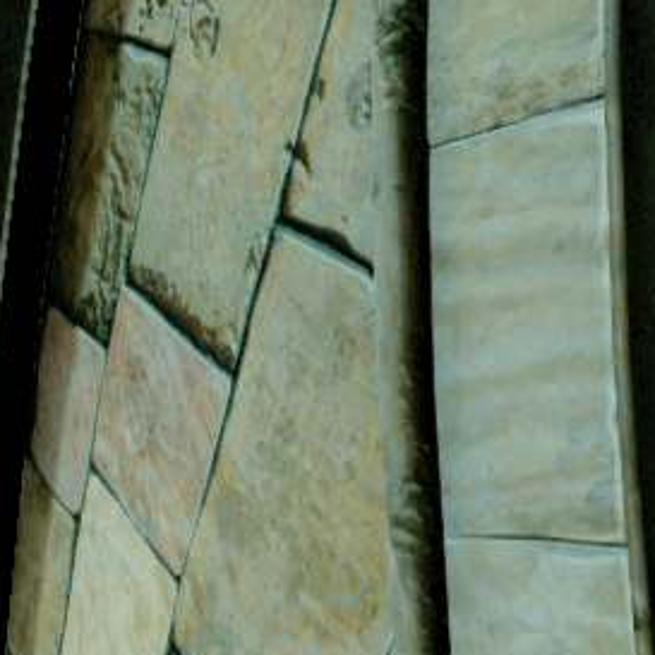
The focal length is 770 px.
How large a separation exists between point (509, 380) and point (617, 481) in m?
0.21

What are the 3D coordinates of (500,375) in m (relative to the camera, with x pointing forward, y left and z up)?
(1.07, -0.25, -0.07)

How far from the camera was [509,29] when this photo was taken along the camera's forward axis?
3.65ft

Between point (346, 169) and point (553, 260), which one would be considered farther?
point (346, 169)

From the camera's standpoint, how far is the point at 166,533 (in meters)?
1.94

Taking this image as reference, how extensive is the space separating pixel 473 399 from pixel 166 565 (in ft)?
3.76

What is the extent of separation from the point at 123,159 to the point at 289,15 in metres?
0.74

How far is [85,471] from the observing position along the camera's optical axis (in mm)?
2299

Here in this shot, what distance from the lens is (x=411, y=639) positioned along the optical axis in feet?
3.51

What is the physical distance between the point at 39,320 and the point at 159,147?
85 cm

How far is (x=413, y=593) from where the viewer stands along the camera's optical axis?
1.08m

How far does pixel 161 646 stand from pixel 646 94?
1666 mm

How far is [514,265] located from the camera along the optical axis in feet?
3.50

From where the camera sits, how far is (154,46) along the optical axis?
2141 mm

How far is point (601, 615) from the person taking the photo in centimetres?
91

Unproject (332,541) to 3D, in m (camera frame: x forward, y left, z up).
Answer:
(1.48, -0.01, -0.42)

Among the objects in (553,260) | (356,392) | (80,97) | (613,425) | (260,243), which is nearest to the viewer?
(613,425)

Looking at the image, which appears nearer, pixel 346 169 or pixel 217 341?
pixel 346 169

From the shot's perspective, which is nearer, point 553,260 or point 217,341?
point 553,260

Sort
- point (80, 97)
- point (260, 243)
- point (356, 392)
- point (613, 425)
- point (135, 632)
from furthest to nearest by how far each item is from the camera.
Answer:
point (80, 97)
point (135, 632)
point (260, 243)
point (356, 392)
point (613, 425)

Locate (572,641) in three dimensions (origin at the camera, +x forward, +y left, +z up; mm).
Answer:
(940, -320, -411)

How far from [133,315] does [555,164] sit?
1392mm

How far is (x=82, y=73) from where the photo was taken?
8.09 feet
